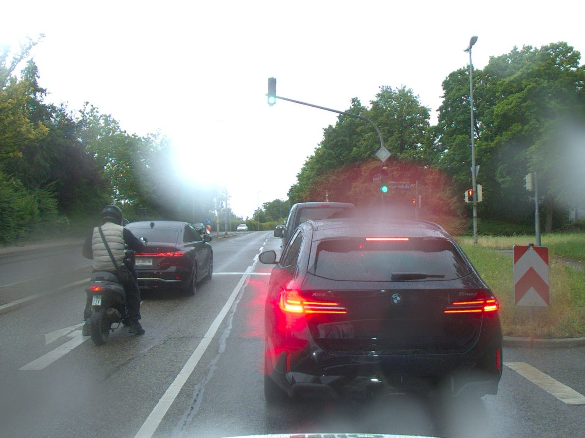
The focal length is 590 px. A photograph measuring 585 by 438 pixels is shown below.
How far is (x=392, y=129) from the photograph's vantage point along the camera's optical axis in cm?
5900

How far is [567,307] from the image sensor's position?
7.86m

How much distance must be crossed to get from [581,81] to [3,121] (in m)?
37.4

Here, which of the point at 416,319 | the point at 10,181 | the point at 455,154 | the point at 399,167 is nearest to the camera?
the point at 416,319

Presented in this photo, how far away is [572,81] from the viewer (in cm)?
4117

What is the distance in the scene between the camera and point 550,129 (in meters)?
19.2

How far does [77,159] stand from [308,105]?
83.4 feet

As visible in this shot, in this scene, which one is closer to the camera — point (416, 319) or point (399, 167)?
point (416, 319)

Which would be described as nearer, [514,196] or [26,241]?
[26,241]

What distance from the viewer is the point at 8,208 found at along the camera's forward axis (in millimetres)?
31081

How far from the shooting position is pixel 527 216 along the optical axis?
49.1 m

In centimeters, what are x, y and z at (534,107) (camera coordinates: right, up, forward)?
(1729, 763, 4180)

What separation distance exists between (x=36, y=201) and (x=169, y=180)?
45.1 metres

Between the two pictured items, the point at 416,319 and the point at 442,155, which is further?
the point at 442,155

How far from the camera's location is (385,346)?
13.6 feet

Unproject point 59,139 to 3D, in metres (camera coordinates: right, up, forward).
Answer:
(-14.70, 4.80, 37.66)

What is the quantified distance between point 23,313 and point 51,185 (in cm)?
2969

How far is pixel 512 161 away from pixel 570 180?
83.1 feet

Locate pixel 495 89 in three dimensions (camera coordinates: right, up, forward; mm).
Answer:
(16635, 10150, 48046)

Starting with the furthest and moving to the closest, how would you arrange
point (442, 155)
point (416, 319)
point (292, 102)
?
point (442, 155)
point (292, 102)
point (416, 319)

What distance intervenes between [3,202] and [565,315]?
29.8m

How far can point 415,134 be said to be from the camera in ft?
193

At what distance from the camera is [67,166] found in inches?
1537
